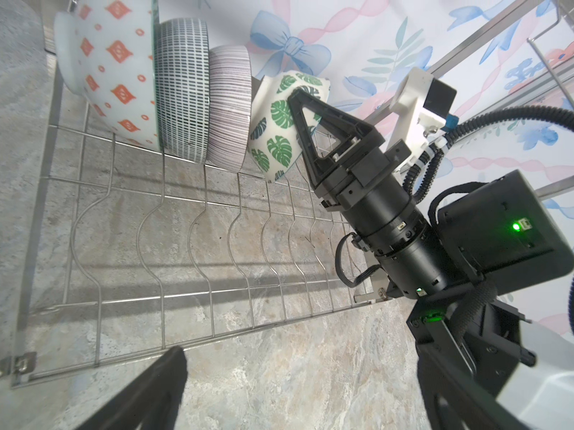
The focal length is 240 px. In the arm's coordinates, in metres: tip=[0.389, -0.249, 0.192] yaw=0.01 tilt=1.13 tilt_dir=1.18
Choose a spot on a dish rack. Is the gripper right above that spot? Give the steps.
Dish rack: at (132, 285)
Where the gripper would land: (173, 365)
Offset right in the image: about -0.049 m
Offset up in the image: about 0.058 m
Image right, in the arm's axes = (cos(yaw), sin(yaw)) = (cos(0.01), sin(0.01)) = (1.000, 0.010)
Image up, in the arm's axes = (-sin(yaw), cos(yaw)) = (-0.010, 1.000)
Move = offset right * image right + offset up * image up = -0.049 * (1.000, 0.010) + 0.058 * (-0.010, 1.000) = (-0.050, 0.058) m
New position = tip + move = (0.389, -0.249) + (-0.050, 0.058) = (0.339, -0.191) m
Length of the move = sqrt((-0.050)^2 + 0.058^2) = 0.077 m
Lined up (within 0.02 m)? 0.077 >= 0.02, so no
